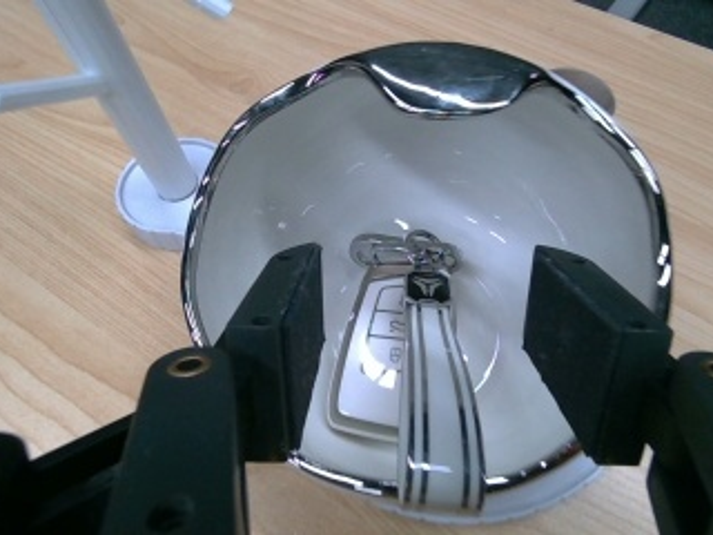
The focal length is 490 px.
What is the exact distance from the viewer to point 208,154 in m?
0.250

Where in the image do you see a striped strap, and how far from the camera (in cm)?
(417, 357), 13.1 cm

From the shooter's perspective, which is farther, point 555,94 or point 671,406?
point 555,94

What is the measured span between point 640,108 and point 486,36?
0.105m

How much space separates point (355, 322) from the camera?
0.559ft

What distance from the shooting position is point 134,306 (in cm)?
22.8

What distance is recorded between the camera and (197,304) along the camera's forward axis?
12.9 cm

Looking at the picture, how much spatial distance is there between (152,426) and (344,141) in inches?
4.85

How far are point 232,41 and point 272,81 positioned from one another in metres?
0.048

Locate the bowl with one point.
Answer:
(422, 143)

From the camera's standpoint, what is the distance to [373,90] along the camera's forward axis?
0.443 feet

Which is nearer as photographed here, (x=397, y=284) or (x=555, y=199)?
(x=555, y=199)

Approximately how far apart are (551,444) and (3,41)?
0.394 m

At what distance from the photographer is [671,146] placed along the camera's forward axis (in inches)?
9.98

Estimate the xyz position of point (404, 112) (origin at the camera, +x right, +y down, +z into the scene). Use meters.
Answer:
(0.012, -0.038, 0.120)

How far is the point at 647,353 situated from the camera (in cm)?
7.1

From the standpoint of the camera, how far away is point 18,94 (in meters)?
0.140

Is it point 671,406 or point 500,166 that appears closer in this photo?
point 671,406

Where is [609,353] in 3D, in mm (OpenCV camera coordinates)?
(39, 13, 73)
